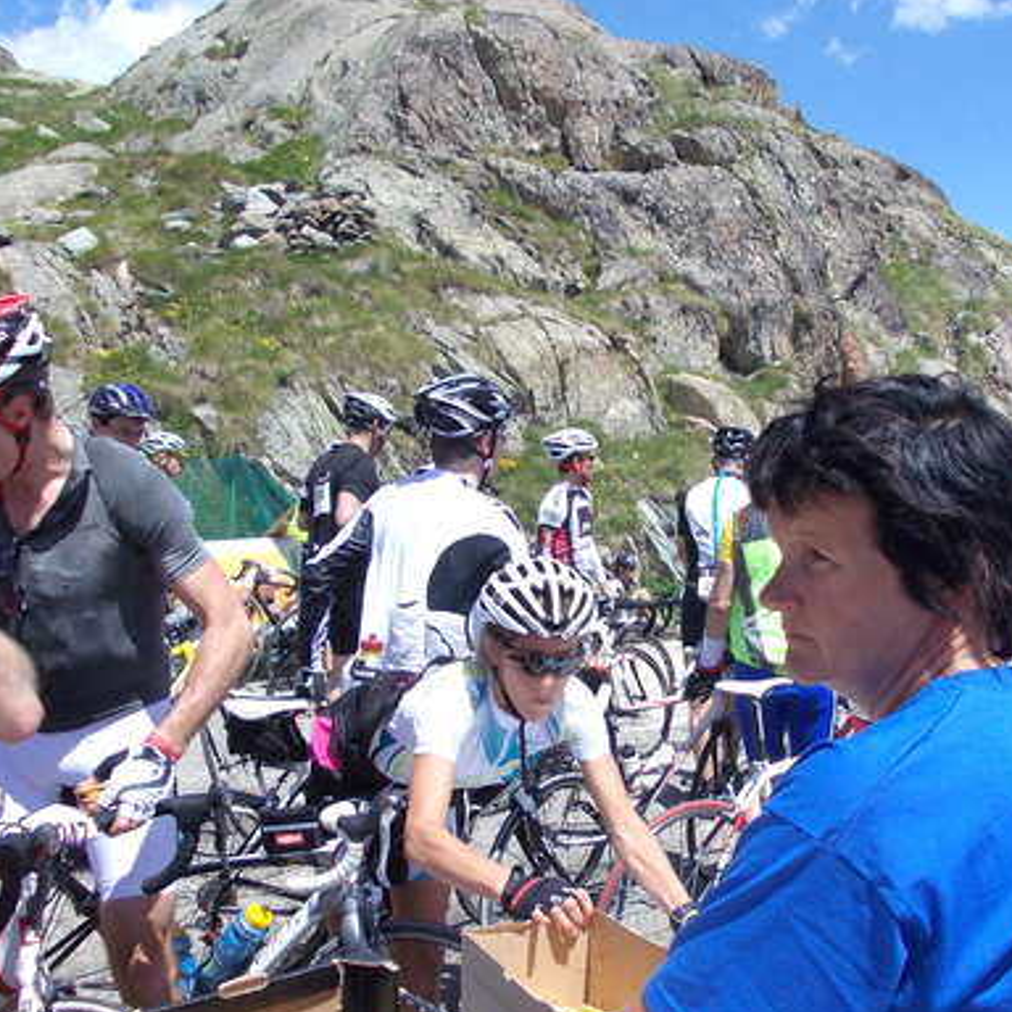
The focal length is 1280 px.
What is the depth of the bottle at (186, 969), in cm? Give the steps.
Edges: (182, 932), (189, 998)
Physical size ~ 14.9 cm
Size in the image = sqrt((189 - 182)**2 + (998 - 932)**2) = 66 px
Depth = focal length * physical size / size in the image = 1280 * 14.9 / 66 = 289.0 cm
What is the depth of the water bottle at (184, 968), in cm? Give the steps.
Edges: (182, 930), (189, 998)
Physical size ~ 15.4 cm
Size in the image = sqrt((189 - 182)**2 + (998 - 930)**2) = 68 px
Depth = focal length * physical size / size in the image = 1280 * 15.4 / 68 = 289.9 cm
